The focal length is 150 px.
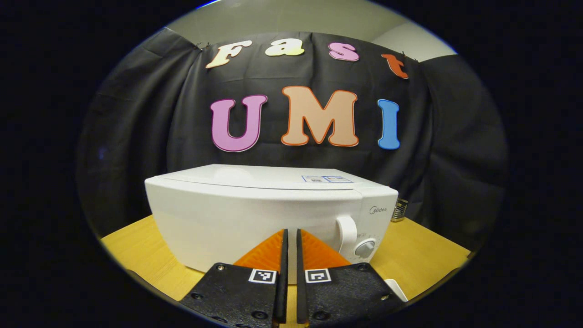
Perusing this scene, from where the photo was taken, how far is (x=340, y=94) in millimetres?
572

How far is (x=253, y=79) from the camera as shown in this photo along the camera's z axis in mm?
592

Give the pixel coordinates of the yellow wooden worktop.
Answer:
[136, 255]

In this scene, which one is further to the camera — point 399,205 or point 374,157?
point 374,157

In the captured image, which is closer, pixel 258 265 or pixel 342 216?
pixel 258 265

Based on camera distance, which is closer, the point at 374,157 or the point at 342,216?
the point at 342,216

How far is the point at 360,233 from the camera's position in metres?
0.172

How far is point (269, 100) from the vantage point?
593 millimetres

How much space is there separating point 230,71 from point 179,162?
644 mm

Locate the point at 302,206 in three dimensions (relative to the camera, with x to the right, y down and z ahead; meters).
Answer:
(0.013, 0.051, 0.156)

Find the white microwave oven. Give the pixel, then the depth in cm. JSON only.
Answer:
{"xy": [273, 214], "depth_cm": 15.5}

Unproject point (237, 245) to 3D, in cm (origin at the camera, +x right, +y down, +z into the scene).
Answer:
(-7.2, 12.0, 15.8)

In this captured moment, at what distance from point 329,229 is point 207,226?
0.521 ft

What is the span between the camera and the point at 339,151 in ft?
2.026

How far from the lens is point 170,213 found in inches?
5.83

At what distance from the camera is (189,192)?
0.482 ft

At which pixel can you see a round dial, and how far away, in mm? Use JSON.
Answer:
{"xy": [365, 248], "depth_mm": 172}

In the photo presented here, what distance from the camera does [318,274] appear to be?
0.213 ft

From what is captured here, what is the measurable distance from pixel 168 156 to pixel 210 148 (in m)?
0.292

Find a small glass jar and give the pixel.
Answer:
[400,210]

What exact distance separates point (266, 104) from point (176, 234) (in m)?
0.631
